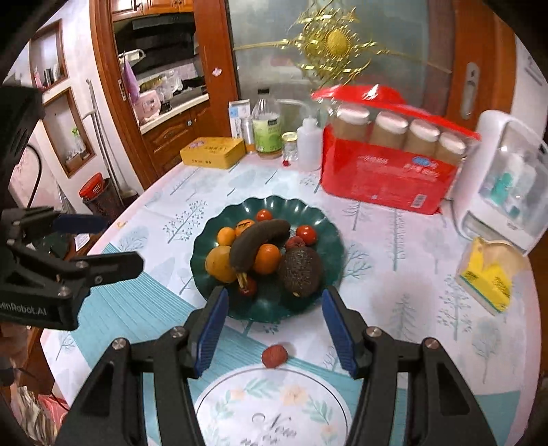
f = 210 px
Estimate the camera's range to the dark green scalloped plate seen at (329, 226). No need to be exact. It's roughly 0.34m from the lens.
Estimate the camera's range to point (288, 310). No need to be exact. It's roughly 0.26m from the lens.
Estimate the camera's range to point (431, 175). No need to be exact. It's roughly 0.29m from the lens.
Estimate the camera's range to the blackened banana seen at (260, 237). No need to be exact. It's roughly 0.30m from the lens.
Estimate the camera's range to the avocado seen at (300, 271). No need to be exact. It's roughly 0.25m from the lens.
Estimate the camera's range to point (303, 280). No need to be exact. It's roughly 0.25m from the lens.
